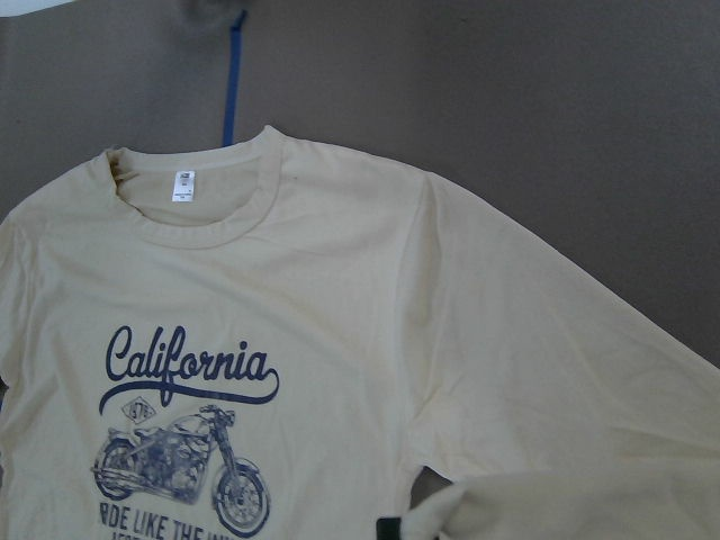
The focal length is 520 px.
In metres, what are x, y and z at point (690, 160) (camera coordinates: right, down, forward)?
(0.177, -0.058, 0.279)

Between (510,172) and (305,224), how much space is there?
14.6cm

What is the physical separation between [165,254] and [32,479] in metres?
0.251

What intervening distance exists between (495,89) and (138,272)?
0.316 m

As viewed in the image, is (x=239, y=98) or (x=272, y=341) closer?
(x=272, y=341)

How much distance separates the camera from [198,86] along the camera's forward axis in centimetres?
43.2

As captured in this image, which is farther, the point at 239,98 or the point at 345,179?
the point at 239,98

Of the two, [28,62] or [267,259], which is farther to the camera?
[28,62]

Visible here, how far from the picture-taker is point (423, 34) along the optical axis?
0.350m

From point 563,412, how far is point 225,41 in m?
0.372

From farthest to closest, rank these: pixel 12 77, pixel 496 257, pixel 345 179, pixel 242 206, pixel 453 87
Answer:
1. pixel 12 77
2. pixel 242 206
3. pixel 345 179
4. pixel 453 87
5. pixel 496 257

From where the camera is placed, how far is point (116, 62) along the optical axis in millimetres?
477

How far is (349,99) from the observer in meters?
0.371

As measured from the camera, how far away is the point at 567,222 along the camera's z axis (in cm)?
30.2

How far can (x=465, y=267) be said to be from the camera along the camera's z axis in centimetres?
31.1

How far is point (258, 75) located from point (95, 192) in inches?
7.33

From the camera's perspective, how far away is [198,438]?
0.396 meters

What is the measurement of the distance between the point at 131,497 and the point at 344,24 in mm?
405

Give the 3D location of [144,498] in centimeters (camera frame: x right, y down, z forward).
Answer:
(-17.3, 18.4, 41.4)

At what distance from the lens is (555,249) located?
0.303 metres

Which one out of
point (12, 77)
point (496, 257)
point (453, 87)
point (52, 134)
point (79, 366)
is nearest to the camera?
point (496, 257)

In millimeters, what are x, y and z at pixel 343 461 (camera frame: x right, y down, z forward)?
(-12, 127, 343)

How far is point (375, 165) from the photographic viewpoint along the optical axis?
0.352m
